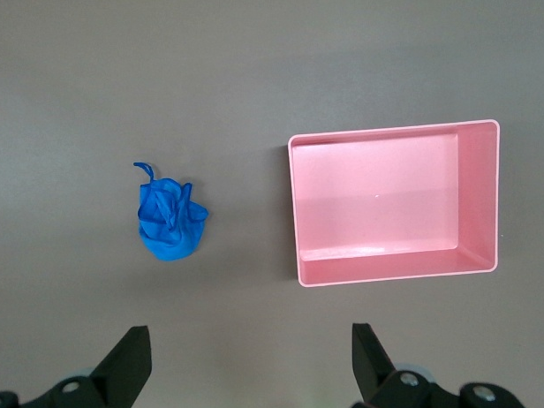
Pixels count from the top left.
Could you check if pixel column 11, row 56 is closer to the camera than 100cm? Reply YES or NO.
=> YES
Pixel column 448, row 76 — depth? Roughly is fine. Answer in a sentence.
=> It's roughly 59cm from the lens.
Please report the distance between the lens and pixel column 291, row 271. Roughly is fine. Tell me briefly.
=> Around 65cm.
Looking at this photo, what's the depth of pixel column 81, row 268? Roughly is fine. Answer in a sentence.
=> It's about 65cm away.
